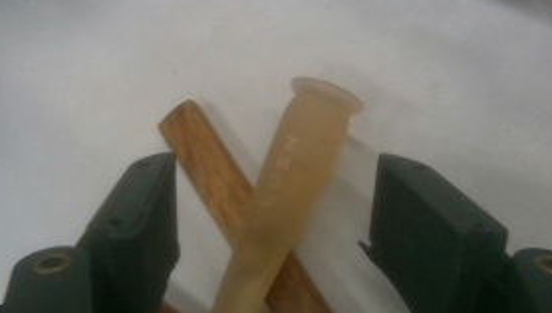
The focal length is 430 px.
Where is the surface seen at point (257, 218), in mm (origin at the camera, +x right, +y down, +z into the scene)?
(-5, 16, 113)

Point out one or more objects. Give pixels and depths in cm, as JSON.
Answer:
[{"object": "pale handle", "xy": [282, 222], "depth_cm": 11.2}, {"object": "wooden handle", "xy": [213, 177], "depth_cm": 13.5}]

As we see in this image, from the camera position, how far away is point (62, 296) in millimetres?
57

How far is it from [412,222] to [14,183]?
16.1 centimetres

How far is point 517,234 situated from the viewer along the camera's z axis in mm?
117

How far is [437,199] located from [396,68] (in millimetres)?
69

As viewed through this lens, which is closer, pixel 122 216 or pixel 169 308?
pixel 122 216

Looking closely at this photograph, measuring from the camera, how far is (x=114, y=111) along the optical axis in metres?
0.17

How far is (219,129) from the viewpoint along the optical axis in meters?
0.15

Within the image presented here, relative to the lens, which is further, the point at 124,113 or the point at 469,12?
the point at 124,113

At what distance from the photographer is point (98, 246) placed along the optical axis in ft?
0.22

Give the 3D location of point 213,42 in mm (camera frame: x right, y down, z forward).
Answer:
(-24, -44, 163)

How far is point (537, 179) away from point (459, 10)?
0.06 m

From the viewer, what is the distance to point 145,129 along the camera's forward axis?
0.16 m

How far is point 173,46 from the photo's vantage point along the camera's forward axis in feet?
0.55

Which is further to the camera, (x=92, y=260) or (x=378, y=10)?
(x=378, y=10)

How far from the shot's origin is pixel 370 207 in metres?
0.13

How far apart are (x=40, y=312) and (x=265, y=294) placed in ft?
0.23
